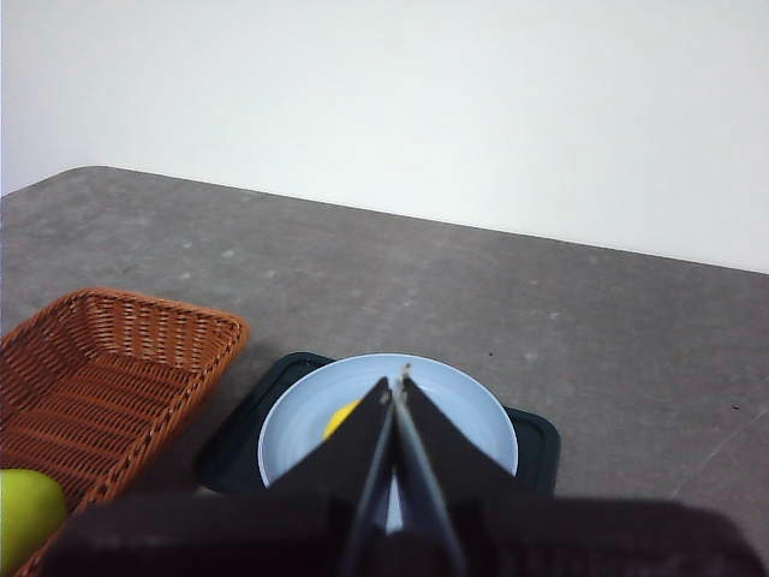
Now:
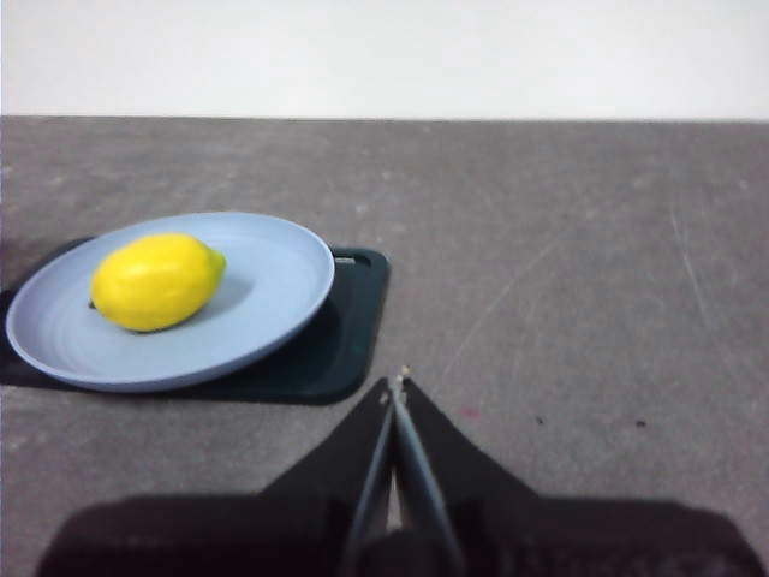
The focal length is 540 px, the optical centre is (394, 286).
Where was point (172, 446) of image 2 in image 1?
out of view
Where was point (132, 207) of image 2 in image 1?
[332, 317]
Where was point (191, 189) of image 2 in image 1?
[379, 303]
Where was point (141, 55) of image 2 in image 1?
[344, 156]
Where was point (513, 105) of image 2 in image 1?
[686, 246]
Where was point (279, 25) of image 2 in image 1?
[470, 148]
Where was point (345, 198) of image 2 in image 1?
[516, 341]
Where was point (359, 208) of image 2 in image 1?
[529, 356]
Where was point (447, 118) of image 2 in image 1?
[615, 247]
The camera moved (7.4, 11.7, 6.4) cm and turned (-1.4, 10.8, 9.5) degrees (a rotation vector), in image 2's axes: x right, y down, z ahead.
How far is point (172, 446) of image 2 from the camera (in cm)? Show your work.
Same point in image 1: out of view, so can't triangulate
Estimated depth ≈ 28.3 cm
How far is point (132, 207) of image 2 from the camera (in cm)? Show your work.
Same point in image 1: (332, 317)
Lens distortion: small
Without the rotation = (332, 317) rotated by (1.4, -10.8, -9.5) degrees = (231, 324)
Disparity in y = 324 − 207 = 117 px
Pixels from centre = 324 − 286 = 38 px
Depth = (focal length × move down − pixels from centre × move ahead) ÷ disparity = (540 × 11.7 − 38 × 6.4) ÷ 117 = (6318 − 243.2) ÷ 117 = 6074.8 ÷ 117 = 51.9 cm
